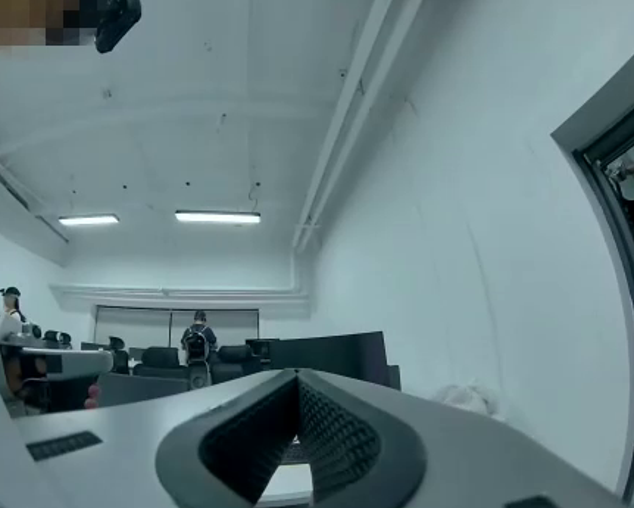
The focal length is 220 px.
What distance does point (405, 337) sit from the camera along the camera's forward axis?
5.055 feet

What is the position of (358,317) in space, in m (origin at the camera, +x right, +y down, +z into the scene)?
(0.450, 0.679, 2.330)

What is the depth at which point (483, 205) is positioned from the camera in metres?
0.955

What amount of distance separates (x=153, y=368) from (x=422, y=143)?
8.512 feet

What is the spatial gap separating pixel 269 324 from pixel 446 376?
3290 mm

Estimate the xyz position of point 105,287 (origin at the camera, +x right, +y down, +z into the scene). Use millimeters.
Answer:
(-3896, 586, 3061)

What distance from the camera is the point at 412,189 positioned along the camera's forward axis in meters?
1.502

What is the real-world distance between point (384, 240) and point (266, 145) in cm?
182.5

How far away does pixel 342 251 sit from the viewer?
2858 millimetres

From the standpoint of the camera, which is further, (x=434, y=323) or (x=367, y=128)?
(x=367, y=128)

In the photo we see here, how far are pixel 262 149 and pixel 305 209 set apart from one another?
3.074 ft

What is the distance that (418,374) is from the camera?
1.346 meters

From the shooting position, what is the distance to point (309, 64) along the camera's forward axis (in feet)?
5.712

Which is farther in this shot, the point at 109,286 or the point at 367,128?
the point at 109,286

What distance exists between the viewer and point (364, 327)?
2.186 meters

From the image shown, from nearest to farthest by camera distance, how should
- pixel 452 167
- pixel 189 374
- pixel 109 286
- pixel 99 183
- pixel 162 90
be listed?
pixel 452 167 < pixel 189 374 < pixel 162 90 < pixel 99 183 < pixel 109 286

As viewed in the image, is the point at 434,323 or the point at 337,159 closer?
the point at 434,323

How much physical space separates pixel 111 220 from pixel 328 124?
3.245 meters

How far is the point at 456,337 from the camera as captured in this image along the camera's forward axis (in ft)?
3.559

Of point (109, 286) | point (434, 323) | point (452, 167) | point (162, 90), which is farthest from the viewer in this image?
point (109, 286)

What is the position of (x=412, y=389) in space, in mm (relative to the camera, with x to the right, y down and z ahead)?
(701, 960, 1383)

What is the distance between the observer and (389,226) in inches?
71.28

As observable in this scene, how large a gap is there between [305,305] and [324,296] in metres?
0.734
